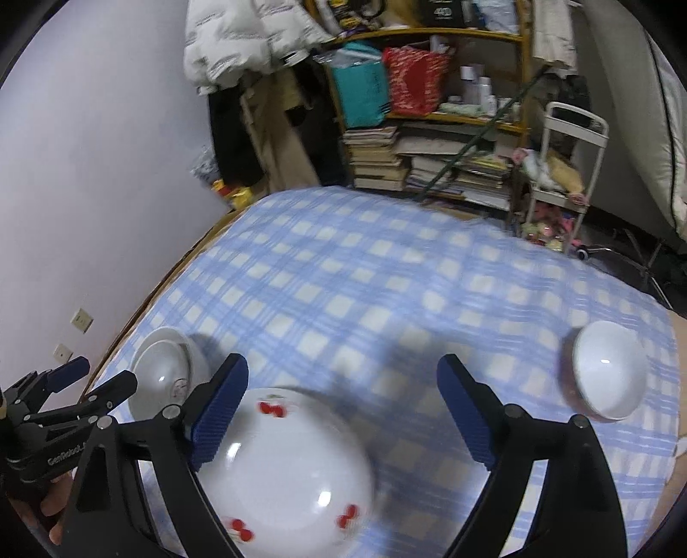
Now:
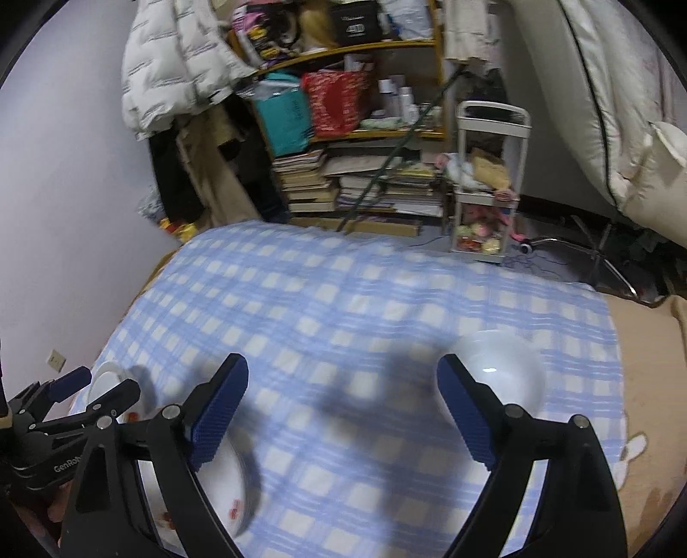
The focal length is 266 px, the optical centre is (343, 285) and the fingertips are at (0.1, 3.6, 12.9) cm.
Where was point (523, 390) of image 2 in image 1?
[623, 383]
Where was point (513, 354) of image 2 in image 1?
[624, 349]
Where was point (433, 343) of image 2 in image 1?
[554, 330]
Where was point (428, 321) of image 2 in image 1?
[549, 308]
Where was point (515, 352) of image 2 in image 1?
[625, 348]
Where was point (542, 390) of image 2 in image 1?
[643, 386]
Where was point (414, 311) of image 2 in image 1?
[536, 297]
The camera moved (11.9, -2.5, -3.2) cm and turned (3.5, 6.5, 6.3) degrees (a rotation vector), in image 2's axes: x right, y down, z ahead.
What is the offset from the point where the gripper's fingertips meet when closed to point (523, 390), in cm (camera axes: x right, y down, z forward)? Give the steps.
In image 1: (623, 383)
Lens distortion: too large to triangulate
Depth by eye ≈ 21.7 cm
Right of the camera ≈ 19.1 cm
Down from the camera ≈ 11.2 cm
From the fingertips = (right, down, depth) - fingertips = (19.1, 11.2, 21.7) - (0.1, 3.6, 12.9) = (19.0, 7.6, 8.8) cm
If I closed now, would that point be between the fingertips? no
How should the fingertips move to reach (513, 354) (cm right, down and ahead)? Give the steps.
In image 1: (624, 349)
Lens distortion: too large to triangulate
Depth by eye ≈ 22.7 cm
Right of the camera ≈ 17.6 cm
Down from the camera ≈ 7.2 cm
From the fingertips = (right, down, depth) - fingertips = (17.6, 7.2, 22.7) - (0.1, 3.6, 12.9) = (17.5, 3.6, 9.8) cm
If I closed now, would that point be between the fingertips? no
